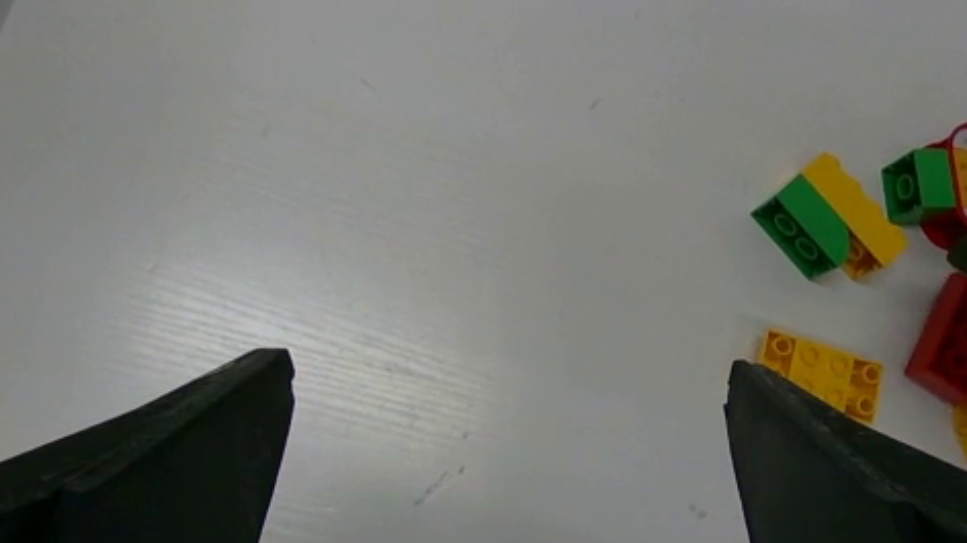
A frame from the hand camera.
What does the green lego at (797, 218) measure across? Measure in m.
0.045 metres.
